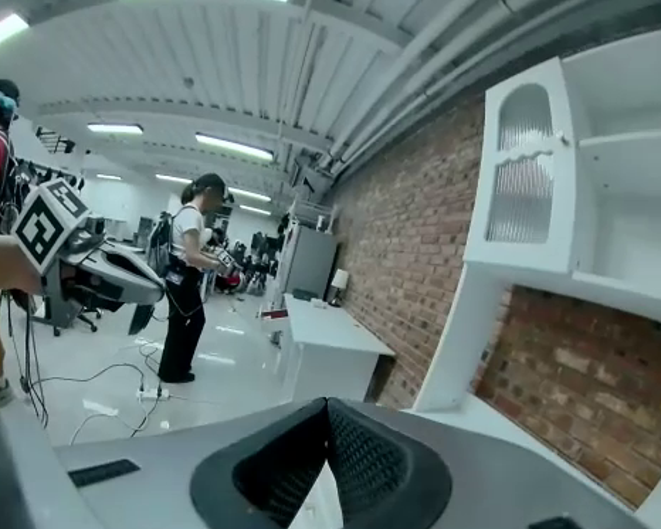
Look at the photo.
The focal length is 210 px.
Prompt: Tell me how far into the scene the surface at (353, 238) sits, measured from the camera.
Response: Maybe 232cm.

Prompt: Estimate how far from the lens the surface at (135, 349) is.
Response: It's roughly 144cm from the lens.

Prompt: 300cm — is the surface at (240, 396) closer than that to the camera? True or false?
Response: True

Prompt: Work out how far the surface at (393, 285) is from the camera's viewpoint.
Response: 143cm or so.

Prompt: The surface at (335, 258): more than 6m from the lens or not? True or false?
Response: False

